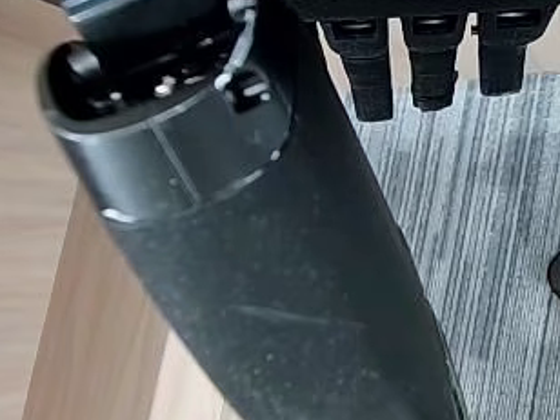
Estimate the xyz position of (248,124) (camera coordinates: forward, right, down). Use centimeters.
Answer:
(6.2, -0.3, -1.0)

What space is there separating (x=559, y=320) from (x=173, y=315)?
0.575 m

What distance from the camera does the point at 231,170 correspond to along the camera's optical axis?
0.208 feet

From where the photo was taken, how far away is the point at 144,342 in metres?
0.742

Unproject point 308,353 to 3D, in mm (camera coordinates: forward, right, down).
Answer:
(77, 4, 19)

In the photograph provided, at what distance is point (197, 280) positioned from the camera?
7.1 centimetres

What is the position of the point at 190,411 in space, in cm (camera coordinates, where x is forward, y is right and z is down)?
(70.9, -10.1, 23.5)

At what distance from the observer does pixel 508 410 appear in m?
0.578

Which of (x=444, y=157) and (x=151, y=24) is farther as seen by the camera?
(x=444, y=157)

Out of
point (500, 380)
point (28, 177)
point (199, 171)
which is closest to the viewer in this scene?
point (199, 171)

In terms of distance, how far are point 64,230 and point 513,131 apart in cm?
60.9

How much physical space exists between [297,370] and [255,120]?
35 millimetres

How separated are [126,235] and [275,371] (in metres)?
0.027

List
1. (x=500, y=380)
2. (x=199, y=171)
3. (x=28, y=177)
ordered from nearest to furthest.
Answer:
(x=199, y=171) → (x=500, y=380) → (x=28, y=177)

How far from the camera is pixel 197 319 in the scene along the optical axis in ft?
0.244

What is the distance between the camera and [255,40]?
0.062 m

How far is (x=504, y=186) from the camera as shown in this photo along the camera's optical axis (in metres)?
0.589

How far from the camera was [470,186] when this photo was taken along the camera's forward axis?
2.006ft

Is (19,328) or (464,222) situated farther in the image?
(19,328)

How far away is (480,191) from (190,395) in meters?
0.420

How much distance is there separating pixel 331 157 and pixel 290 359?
1.09 inches

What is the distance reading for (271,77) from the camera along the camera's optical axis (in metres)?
0.063

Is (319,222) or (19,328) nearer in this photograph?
(319,222)
